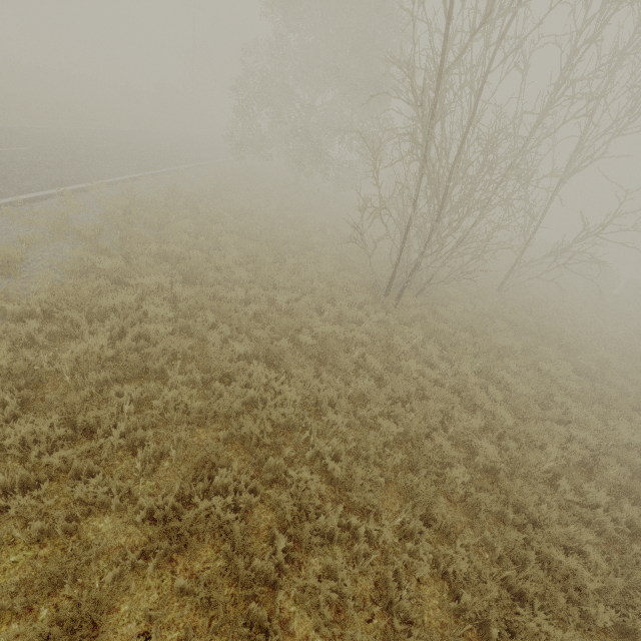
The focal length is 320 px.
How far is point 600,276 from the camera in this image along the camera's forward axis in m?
25.8

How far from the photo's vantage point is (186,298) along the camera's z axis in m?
7.85

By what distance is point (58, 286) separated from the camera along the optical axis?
712 centimetres

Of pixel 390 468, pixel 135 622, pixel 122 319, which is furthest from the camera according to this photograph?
pixel 122 319

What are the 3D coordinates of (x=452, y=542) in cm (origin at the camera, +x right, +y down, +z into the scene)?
(198, 333, 481)

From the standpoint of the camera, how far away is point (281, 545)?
3934 mm

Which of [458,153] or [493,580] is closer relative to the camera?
[493,580]

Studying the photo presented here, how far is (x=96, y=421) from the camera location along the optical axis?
4684mm

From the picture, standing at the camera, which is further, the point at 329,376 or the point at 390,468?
the point at 329,376

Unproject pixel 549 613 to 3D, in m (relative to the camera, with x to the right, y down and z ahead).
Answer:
(2.92, 3.74, 4.09)

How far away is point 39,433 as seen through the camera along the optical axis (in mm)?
4133

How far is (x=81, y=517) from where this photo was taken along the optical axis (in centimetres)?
369

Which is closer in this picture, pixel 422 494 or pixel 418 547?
pixel 418 547

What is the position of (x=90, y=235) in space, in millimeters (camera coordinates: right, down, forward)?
(-6298, -2319, 8781)

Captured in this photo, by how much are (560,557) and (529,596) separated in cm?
80

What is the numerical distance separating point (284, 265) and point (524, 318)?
33.0 ft

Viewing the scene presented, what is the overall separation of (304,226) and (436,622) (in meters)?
14.3

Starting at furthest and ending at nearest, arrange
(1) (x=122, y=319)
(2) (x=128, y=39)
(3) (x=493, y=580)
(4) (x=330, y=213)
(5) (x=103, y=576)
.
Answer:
(2) (x=128, y=39) → (4) (x=330, y=213) → (1) (x=122, y=319) → (3) (x=493, y=580) → (5) (x=103, y=576)

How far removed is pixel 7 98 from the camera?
2062 centimetres

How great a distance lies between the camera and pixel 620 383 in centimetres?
1032

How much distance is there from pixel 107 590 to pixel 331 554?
2.53 meters
